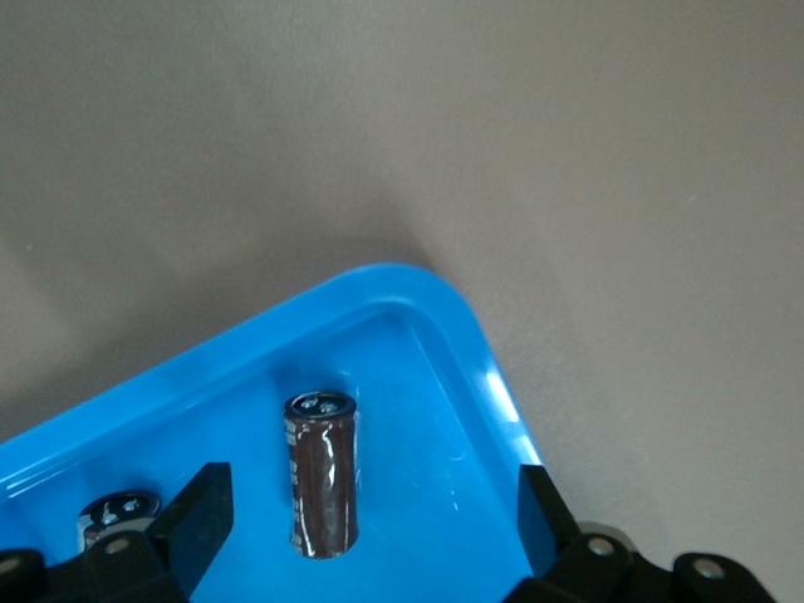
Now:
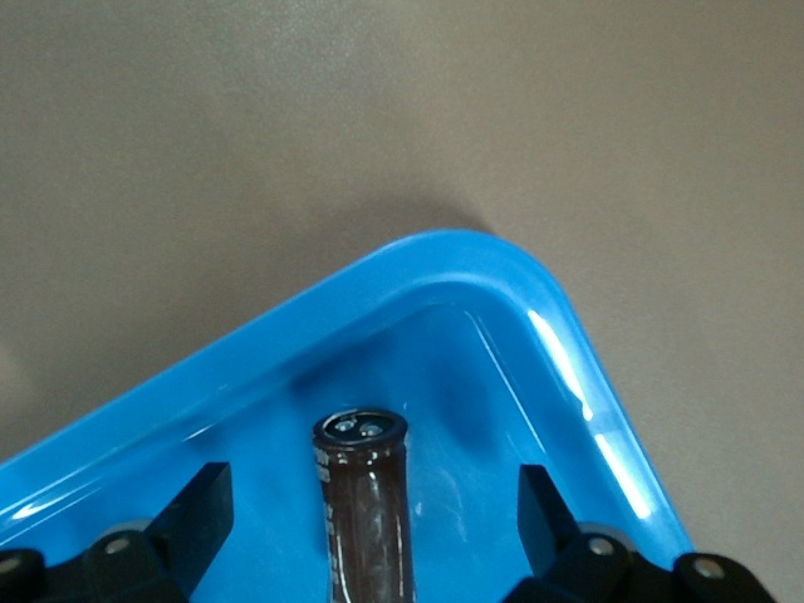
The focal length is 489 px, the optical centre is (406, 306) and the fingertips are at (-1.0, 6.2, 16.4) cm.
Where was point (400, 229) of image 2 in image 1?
[357, 257]
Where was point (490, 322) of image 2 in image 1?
[426, 334]
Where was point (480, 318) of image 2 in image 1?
[418, 329]
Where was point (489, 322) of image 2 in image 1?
[425, 334]
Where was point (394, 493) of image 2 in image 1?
[344, 454]
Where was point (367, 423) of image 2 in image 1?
[326, 402]
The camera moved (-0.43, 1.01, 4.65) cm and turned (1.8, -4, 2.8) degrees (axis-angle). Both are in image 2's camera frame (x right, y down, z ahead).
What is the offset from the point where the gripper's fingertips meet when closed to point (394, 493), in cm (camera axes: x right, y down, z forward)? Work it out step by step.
Match in image 1: (344, 454)
Lens distortion: small
Without the rotation = (344, 454) rotated by (-1.8, 4, -2.8) degrees = (386, 472)
Disparity in y = 472 - 493 = -21 px
Pixels from centre = 472 - 306 = 166 px
Depth = (focal length * move down - pixels from centre * move ahead) / disparity = (489 * 1.01 - 166 * 4.65) / (-21) = (493.89 - 771.9) / (-21) = -278.01 / (-21) = 13.2 cm
Right of the camera = (x - centre x) * depth / focal length = (394 - 406) * 13.2 / 489 = -0.3 cm
Down from the camera = (y - centre y) * depth / focal length = (493 - 306) * 13.2 / 489 = 5.0 cm
Offset = (right, down, depth) - fingertips = (-0.3, 5.0, 13.2) - (-1.0, 6.2, 16.4) = (0.7, -1.2, -3.2) cm
Between the fingers? maybe
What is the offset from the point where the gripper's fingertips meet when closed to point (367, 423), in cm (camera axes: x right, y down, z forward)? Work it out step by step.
Match in image 1: (326, 402)
Lens distortion: small
Without the rotation = (326, 402) rotated by (-1.8, 4, -2.8) degrees = (365, 420)
Disparity in y = 420 - 423 = -3 px, too small to triangulate
Depth ≈ 14.7 cm
Right of the camera = (x - centre x) * depth / focal length = (367 - 406) * 14.7 / 489 = -1.2 cm
Down from the camera = (y - centre y) * depth / focal length = (423 - 306) * 14.7 / 489 = 3.5 cm
Offset = (right, down, depth) - fingertips = (-1.2, 3.5, 14.7) - (-1.0, 6.2, 16.4) = (-0.2, -2.7, -1.7) cm
Between the fingers? no
